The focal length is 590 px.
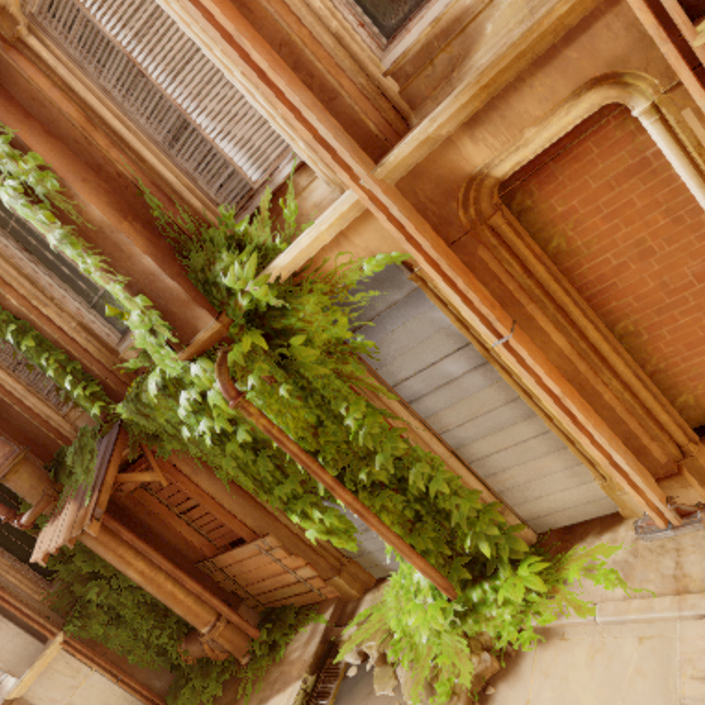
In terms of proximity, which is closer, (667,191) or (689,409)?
(667,191)

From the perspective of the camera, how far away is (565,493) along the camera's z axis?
6880mm

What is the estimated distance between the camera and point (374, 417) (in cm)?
654

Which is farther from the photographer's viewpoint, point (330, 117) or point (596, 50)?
point (330, 117)

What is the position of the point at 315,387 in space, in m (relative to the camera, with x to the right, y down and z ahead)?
(-0.43, 0.40, 6.60)

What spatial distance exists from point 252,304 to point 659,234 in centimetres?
376

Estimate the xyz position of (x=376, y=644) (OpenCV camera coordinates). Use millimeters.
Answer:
(309, 3929, 7828)

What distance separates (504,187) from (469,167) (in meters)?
0.61

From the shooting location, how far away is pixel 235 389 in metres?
6.28

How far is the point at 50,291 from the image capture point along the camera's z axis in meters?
7.68

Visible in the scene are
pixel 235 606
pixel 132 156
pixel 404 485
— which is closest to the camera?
pixel 132 156

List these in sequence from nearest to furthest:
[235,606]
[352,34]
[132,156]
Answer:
1. [352,34]
2. [132,156]
3. [235,606]

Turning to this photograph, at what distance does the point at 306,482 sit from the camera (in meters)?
7.55

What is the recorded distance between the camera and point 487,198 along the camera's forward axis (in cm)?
511

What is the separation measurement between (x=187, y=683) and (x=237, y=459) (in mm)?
5840

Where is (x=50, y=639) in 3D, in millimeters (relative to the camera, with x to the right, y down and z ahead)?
(-5436, 5167, 10317)

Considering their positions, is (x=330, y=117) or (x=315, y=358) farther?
(x=315, y=358)

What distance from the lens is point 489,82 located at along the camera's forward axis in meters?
4.27

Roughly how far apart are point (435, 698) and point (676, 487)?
3.45 m

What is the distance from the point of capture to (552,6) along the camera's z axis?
12.6 feet

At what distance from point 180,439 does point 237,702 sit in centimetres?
461

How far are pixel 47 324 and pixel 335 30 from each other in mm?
5401

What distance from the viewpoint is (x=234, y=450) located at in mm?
7285
